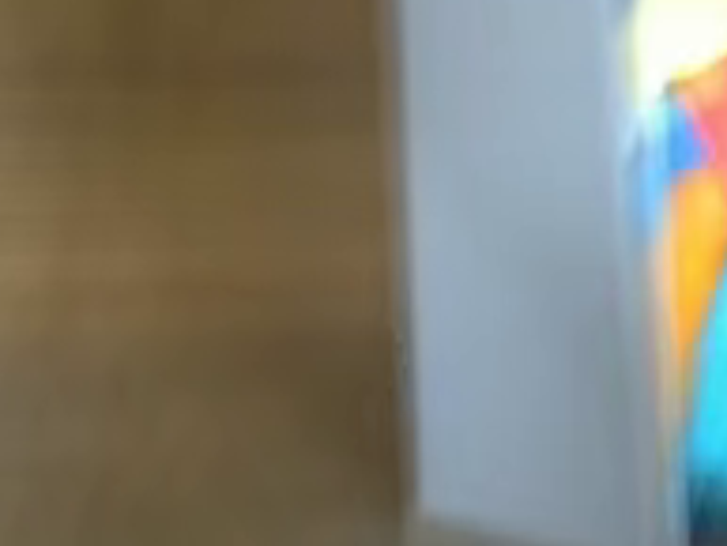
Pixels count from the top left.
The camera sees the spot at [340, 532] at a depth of 10.3 in.
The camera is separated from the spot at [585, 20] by 7.8 in.
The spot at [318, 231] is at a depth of 10.4 in.
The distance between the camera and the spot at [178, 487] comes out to 9.8 in.
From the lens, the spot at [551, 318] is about 8.2 in away.
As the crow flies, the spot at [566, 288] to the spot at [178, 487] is 3.7 in.
